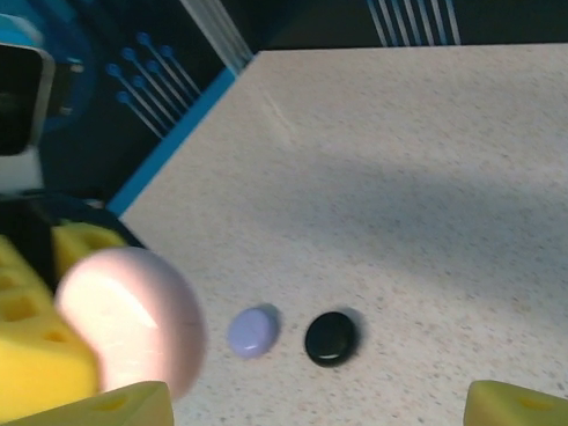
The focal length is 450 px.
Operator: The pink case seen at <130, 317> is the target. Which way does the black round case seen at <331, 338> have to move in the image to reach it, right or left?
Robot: left
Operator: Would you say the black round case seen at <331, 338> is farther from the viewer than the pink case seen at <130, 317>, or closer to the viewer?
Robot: farther
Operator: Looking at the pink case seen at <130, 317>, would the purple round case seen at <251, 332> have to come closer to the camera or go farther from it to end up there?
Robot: closer
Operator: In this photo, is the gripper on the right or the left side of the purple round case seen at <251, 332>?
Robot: right
